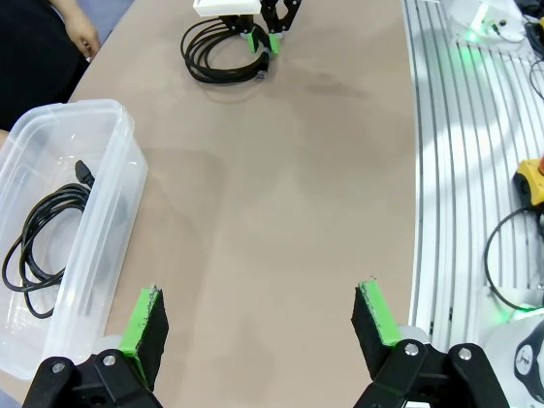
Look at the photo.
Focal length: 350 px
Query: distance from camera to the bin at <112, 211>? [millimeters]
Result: 361 millimeters
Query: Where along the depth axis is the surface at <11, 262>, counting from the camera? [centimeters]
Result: 39.9 centimeters
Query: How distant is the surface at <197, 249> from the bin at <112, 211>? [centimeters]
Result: 11.1 centimeters
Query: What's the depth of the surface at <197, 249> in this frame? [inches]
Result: 16.2 inches
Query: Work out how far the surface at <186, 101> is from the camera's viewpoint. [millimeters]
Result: 517 millimeters
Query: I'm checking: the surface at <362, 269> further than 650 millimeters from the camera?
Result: No
